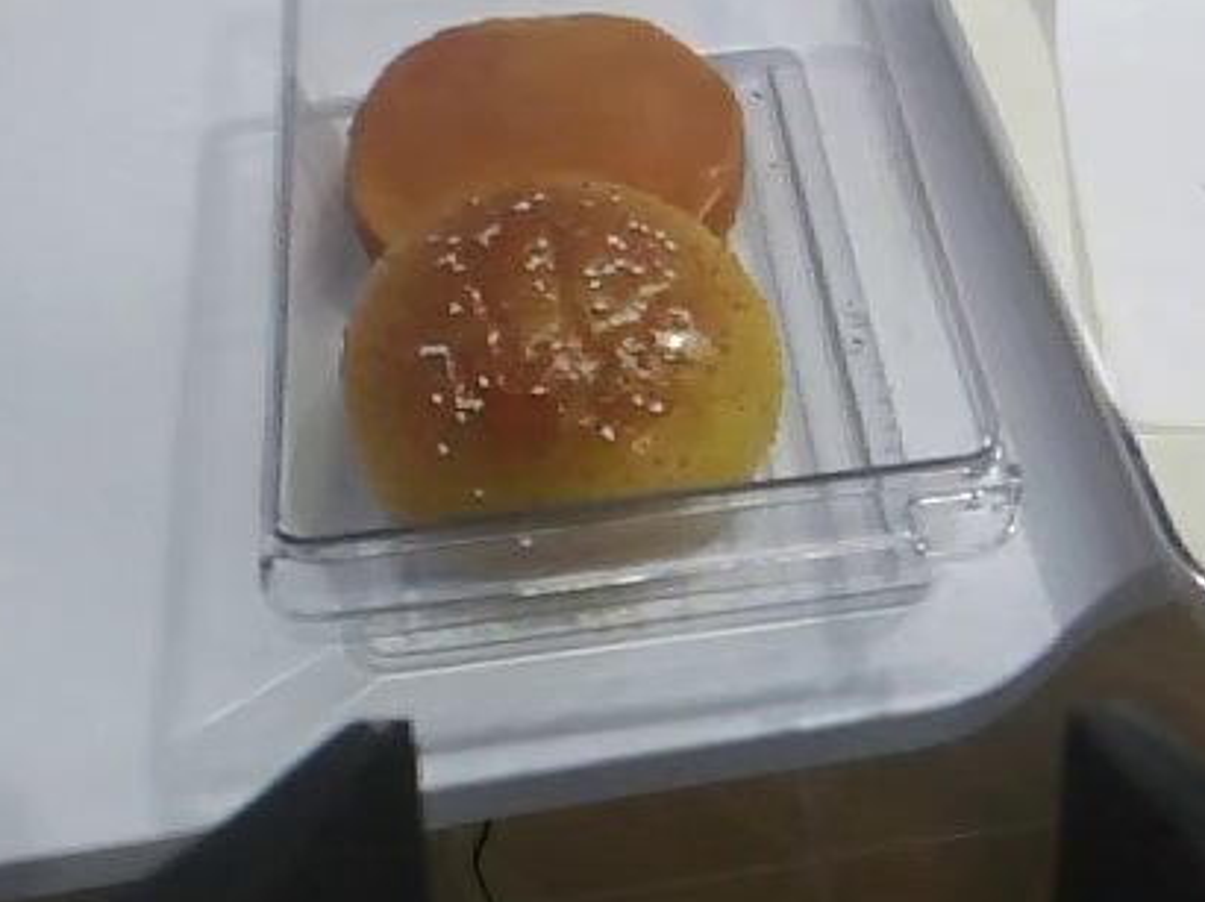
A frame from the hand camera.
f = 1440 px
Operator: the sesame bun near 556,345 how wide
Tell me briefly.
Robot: A grasp on the sesame bun near 556,345 requires a jaw opening of about 8.6 cm.
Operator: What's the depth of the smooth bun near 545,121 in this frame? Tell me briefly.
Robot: The estimated depth of the smooth bun near 545,121 from the camera is 34.6 cm.
